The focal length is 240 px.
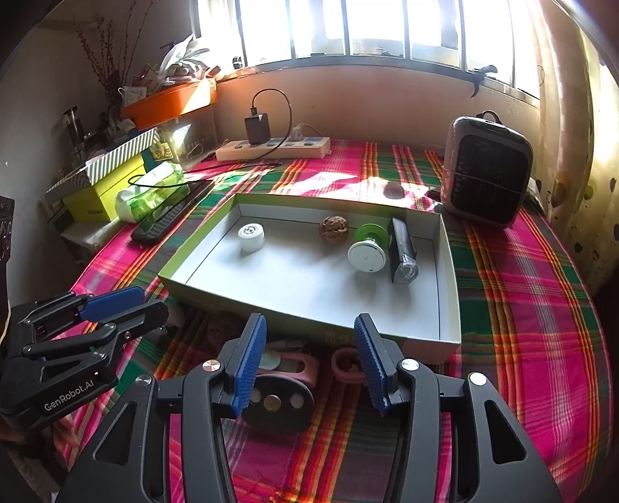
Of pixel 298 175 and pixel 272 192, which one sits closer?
pixel 272 192

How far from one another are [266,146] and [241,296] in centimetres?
35.9

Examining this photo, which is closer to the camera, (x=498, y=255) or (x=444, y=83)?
(x=498, y=255)

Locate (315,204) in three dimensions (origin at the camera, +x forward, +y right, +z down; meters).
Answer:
(0.254, 0.009, -0.059)

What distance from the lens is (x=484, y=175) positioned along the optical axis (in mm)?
206

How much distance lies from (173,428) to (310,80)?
0.659m

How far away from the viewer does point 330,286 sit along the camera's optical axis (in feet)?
0.667

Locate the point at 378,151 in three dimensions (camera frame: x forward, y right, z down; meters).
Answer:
(0.450, 0.149, -0.227)

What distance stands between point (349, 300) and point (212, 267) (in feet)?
0.466

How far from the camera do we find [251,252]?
0.244 meters

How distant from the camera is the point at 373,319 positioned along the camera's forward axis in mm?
177

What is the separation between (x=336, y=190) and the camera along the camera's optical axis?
1.077ft

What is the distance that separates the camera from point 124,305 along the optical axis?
141 millimetres

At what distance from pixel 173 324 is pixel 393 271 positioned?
7.55 inches

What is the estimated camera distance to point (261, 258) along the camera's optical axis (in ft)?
0.773

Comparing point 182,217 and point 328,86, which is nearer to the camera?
point 182,217

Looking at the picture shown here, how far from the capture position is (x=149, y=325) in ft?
0.410

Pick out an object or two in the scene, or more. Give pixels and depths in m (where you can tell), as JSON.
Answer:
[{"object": "plaid-covered counter", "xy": [522, 310]}, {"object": "walnut", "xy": [334, 230], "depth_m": 0.227}, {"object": "white cap", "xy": [250, 237], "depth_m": 0.233}, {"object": "shallow box", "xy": [449, 271], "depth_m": 0.166}, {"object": "dark disc", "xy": [277, 406], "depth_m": 0.117}, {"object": "green-and-white spool", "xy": [368, 248], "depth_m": 0.192}]
